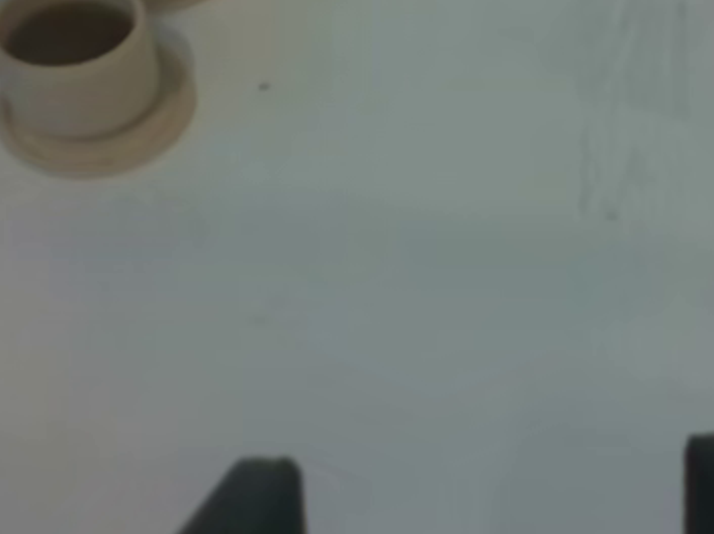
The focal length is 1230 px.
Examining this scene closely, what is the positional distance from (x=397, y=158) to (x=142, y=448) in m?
0.145

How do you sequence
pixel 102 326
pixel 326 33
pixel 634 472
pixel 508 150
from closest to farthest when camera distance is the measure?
pixel 634 472 < pixel 102 326 < pixel 508 150 < pixel 326 33

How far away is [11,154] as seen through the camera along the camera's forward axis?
0.477 metres

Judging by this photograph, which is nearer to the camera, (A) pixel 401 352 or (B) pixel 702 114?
(A) pixel 401 352

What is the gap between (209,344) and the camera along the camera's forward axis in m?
0.428

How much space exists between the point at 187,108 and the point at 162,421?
5.30 inches

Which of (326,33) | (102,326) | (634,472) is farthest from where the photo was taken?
(326,33)

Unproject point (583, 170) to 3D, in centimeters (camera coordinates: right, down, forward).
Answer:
(8.7, -3.7, 46.8)

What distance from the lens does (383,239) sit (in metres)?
0.451

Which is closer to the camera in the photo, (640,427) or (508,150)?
(640,427)

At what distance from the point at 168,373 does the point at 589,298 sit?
0.148 m

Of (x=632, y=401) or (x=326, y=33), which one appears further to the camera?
(x=326, y=33)

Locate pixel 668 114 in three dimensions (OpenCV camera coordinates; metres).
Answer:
(0.124, -0.061, 0.483)

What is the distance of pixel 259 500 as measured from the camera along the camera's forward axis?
0.109 m

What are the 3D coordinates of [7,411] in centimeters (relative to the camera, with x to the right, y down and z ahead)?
(-11.3, 4.6, 41.5)

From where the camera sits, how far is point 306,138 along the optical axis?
47.9 centimetres

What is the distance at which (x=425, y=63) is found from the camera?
0.501 meters

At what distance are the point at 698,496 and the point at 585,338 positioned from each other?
12.62 inches

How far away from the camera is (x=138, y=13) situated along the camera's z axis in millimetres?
447

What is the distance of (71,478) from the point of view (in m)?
0.402

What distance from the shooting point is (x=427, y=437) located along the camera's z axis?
40.7cm

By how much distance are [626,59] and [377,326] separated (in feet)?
0.539

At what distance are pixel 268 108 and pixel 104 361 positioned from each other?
12.3cm
